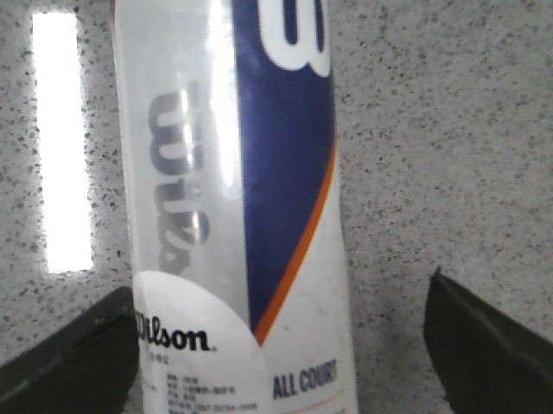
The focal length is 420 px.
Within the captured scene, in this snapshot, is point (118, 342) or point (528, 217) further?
point (528, 217)

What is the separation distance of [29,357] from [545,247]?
245 mm

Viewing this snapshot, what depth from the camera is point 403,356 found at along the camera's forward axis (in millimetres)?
209

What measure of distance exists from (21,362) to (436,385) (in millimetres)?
196

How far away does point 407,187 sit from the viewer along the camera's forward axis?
211mm

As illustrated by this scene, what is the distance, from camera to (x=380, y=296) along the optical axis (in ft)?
0.676

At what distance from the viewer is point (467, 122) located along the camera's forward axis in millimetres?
221

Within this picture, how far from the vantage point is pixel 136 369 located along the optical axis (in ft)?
0.364

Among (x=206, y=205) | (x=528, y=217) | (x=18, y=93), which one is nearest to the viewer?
(x=206, y=205)

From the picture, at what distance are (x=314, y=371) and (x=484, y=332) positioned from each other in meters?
0.035

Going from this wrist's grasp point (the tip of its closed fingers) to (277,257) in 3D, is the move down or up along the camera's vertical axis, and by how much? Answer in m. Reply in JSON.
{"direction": "up", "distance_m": 0.020}

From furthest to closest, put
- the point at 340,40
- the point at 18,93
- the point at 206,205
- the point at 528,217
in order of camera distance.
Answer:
1. the point at 528,217
2. the point at 340,40
3. the point at 18,93
4. the point at 206,205

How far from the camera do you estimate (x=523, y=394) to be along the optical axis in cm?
7.3

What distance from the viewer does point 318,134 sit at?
0.087 m

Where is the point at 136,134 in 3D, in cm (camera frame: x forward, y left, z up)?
(8.7, 2.8, 1.3)

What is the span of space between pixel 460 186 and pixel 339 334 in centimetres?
15.6

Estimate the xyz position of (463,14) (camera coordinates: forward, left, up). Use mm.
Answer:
(221, -98, 94)

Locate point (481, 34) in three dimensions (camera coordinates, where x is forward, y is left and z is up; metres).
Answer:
(0.224, -0.108, 0.085)

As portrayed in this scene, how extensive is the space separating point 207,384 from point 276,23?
0.232 ft

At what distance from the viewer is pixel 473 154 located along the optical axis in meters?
0.221

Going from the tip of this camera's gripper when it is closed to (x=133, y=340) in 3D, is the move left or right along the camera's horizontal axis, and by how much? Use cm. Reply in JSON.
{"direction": "left", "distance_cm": 3.8}

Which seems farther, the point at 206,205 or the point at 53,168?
the point at 53,168

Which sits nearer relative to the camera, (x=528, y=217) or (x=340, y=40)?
(x=340, y=40)

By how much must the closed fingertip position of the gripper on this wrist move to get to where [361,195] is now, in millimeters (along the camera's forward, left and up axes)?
(88, -39, 33)

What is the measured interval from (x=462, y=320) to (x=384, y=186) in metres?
0.118

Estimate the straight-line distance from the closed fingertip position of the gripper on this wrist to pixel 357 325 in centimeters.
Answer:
9.8

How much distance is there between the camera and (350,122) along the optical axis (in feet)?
0.669
